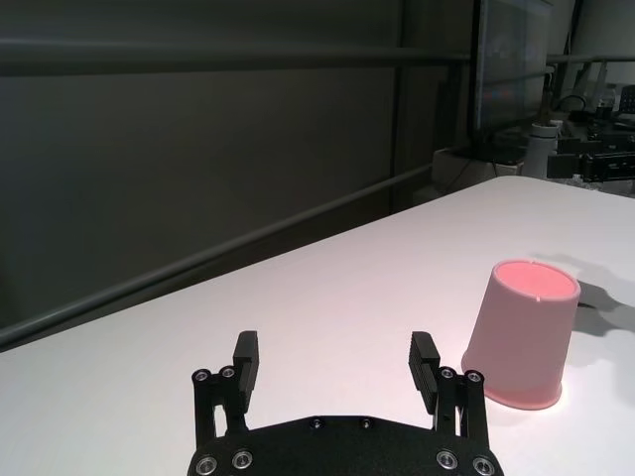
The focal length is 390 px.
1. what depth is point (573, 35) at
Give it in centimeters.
I'd estimate 295.1 cm.
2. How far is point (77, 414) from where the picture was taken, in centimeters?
25.7 cm from the camera.
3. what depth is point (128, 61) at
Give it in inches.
Looks like 20.4 in.
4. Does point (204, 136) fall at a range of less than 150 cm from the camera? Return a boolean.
true
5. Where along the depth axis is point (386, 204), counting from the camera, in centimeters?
Around 154.8 cm.
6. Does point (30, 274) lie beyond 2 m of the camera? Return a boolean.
false
